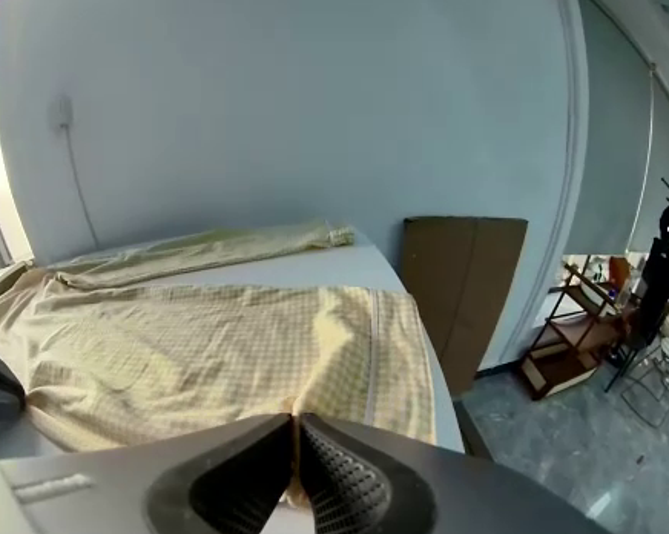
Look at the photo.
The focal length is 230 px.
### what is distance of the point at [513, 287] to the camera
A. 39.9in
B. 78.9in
A

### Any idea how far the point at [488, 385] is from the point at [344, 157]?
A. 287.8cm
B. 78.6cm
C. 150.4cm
C

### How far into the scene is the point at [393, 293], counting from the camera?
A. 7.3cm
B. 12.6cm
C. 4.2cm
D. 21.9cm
D

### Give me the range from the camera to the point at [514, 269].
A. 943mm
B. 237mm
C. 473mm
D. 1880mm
A

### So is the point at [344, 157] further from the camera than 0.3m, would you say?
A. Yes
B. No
A

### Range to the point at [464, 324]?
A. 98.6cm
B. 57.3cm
A

